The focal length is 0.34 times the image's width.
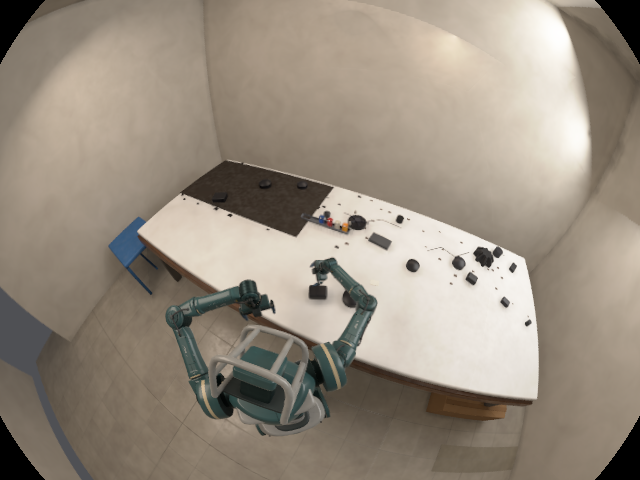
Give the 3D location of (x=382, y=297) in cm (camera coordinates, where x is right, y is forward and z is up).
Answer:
(38.5, 128.9, -35.4)

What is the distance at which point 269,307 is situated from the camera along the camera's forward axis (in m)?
0.795

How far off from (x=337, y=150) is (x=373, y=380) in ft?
7.681

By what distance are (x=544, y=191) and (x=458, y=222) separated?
3.775ft

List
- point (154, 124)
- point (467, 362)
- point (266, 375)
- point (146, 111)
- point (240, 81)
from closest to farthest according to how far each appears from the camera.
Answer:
point (266, 375), point (467, 362), point (146, 111), point (154, 124), point (240, 81)

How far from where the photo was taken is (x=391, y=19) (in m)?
1.138

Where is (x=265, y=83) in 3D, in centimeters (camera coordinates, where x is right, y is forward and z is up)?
(-63.3, 205.3, 181.7)

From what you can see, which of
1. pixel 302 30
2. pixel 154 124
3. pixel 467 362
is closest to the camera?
pixel 467 362

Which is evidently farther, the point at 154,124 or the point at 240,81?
the point at 240,81

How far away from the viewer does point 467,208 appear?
6.785ft

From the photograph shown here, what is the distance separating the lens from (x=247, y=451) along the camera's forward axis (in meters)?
1.067

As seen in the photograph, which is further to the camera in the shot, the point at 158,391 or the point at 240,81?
the point at 240,81

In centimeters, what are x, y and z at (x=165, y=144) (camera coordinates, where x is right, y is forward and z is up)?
(-196.9, 213.7, 121.7)

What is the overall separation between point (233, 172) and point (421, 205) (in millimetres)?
2149

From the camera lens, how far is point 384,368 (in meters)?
0.998

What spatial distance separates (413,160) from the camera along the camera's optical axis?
203.4 centimetres

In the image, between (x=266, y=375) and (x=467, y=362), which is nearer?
(x=266, y=375)

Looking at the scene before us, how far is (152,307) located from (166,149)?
1.936 metres

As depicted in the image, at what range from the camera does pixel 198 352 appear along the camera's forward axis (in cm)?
62.2

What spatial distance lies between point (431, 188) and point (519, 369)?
1.932m

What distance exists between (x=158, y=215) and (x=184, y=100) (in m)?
1.635

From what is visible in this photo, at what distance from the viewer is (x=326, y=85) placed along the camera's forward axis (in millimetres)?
1852

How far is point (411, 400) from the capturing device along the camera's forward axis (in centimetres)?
139.9
